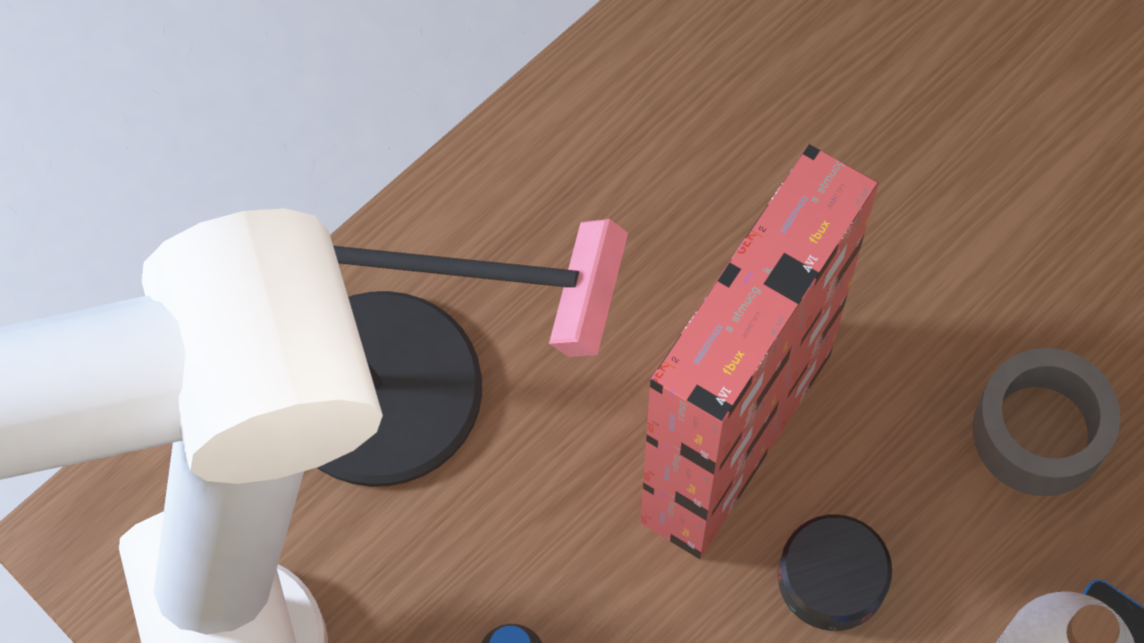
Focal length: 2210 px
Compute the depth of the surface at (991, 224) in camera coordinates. 1.8 m
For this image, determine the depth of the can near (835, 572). 1.7 m
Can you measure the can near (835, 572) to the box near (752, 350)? 0.3 m
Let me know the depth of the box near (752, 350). 1.4 m
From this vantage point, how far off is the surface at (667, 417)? 1.5 m
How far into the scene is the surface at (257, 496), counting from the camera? 1.3 m
